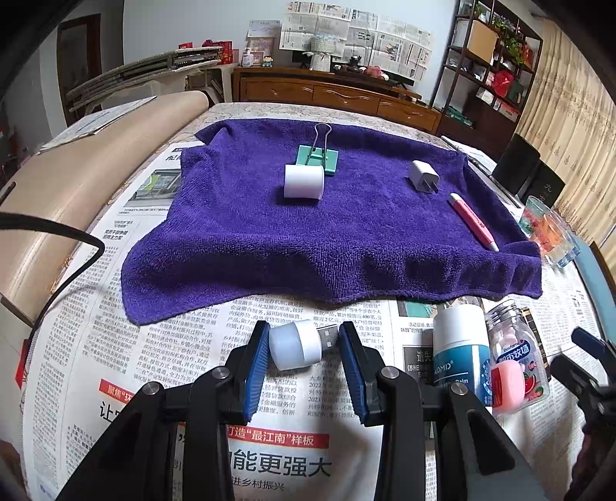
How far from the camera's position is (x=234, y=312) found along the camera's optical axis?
0.433 ft

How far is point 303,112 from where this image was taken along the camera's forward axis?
0.39 metres

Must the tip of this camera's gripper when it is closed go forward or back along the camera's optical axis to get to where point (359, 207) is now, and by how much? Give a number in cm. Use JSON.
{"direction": "forward", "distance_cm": 6.8}

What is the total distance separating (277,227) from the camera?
0.17 m

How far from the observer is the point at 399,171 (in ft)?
0.85

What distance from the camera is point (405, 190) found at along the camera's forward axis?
22.9 cm

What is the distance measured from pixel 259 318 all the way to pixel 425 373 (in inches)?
4.14

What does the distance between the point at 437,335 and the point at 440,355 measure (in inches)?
0.50

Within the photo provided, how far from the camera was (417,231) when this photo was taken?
7.50 inches

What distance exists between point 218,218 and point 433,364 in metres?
0.17

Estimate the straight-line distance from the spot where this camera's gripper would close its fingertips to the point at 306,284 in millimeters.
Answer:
26

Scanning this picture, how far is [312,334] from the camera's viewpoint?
105mm

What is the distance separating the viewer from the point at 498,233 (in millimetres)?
205

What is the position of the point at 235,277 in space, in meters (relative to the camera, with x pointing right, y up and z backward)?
(-0.039, -0.005, -0.130)

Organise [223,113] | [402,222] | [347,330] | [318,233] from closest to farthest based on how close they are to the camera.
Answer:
[347,330]
[318,233]
[402,222]
[223,113]

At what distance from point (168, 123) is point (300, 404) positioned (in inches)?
15.60

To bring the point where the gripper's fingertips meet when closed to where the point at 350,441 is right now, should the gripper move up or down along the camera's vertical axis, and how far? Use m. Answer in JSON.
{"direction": "down", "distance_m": 0.052}

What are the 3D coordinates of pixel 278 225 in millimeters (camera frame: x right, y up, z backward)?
(-19, 32, -174)

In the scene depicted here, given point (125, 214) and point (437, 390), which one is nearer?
point (437, 390)

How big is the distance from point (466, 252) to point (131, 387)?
0.22 meters

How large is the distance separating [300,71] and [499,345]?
2.07 meters

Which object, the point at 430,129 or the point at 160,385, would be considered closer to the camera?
the point at 160,385

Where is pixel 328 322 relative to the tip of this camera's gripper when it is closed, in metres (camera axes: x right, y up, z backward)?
(0.014, 0.003, -0.005)

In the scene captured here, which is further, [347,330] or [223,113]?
[223,113]

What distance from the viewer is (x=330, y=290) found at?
0.426 feet

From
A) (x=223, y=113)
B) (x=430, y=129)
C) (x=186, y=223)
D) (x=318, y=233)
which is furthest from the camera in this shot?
(x=430, y=129)

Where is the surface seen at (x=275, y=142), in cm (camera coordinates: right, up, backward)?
(-3.4, 14.7, -24.9)
